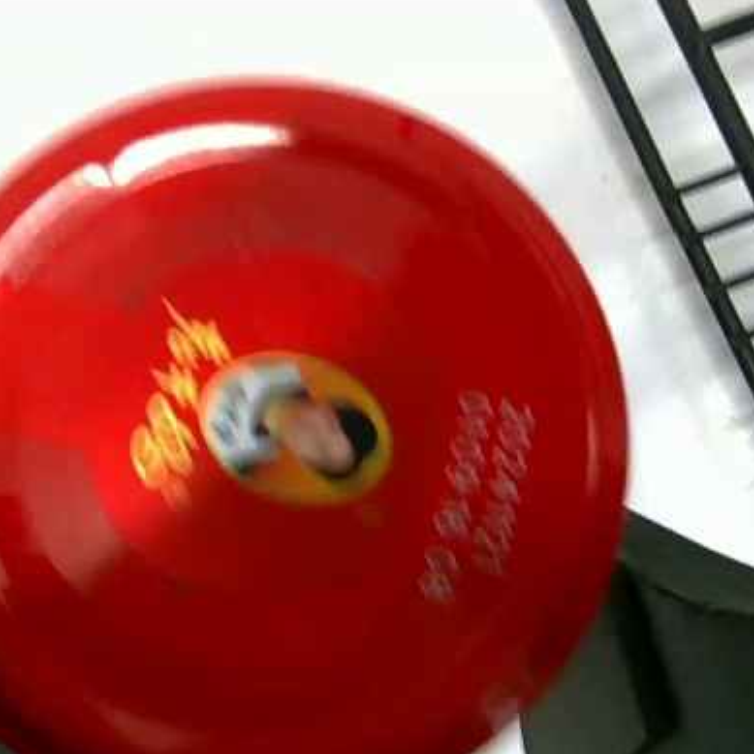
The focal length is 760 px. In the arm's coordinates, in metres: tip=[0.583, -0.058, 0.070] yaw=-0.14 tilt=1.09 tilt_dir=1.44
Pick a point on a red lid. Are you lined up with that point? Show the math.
Red lid: pixel (251, 435)
Spot straight below the gripper: (300, 448)
Offset right in the picture ≈ 0.001 m
Offset up in the picture ≈ -0.005 m
Picture right, in the arm's axes = (cos(yaw), sin(yaw)) = (cos(-0.14), sin(-0.14)) = (0.990, -0.140)
Picture up, in the arm's axes = (-sin(yaw), cos(yaw)) = (0.140, 0.990)
Move = offset right · picture right + offset up · picture up = 0.001 · (0.990, -0.140) + (-0.005) · (0.140, 0.990) = (0.000, -0.005) m
Target = tip + move = (0.583, -0.058) + (0.000, -0.005) = (0.583, -0.063) m
Distance to move = √(0.000² + (-0.005)²) = 0.005 m
Lined up (within 0.02 m)? 0.005 < 0.02, so yes
